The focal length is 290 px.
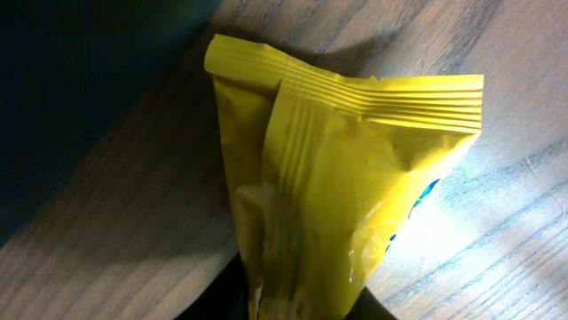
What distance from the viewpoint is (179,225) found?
101 mm

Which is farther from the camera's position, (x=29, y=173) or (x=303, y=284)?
(x=29, y=173)

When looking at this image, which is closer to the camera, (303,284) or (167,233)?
(303,284)

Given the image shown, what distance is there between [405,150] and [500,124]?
44 millimetres

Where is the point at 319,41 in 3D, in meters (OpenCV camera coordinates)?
(0.009, -0.034, 0.083)

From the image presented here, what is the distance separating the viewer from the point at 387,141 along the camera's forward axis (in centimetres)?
7.9

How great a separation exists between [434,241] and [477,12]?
8.0cm

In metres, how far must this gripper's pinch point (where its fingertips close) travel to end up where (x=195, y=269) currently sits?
0.037

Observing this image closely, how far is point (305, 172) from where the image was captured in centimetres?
7.3

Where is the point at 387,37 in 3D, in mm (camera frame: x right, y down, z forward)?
(29, -36, 84)

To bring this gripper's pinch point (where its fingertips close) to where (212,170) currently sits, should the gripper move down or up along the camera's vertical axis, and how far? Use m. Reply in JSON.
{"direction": "up", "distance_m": 0.030}

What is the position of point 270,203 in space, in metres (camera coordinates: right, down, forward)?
(-0.004, 0.011, 0.073)

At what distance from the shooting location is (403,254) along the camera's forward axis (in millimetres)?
113

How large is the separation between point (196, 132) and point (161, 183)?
2.2 cm

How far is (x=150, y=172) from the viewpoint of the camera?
3.69 inches

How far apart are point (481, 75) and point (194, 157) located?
0.093 m

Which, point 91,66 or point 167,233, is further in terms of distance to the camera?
point 167,233

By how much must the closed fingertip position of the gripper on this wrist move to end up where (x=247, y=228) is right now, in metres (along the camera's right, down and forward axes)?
(-0.010, -0.016, -0.020)

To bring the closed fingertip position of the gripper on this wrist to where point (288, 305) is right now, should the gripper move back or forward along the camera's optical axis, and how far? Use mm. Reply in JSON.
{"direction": "back", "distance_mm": 27}

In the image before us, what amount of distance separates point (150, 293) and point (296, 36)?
108 millimetres

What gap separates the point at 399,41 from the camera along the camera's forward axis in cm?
8.5

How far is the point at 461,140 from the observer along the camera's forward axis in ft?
0.275

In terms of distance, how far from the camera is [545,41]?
87mm

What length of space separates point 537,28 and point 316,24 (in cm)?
6.7

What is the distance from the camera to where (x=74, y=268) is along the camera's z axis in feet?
0.344
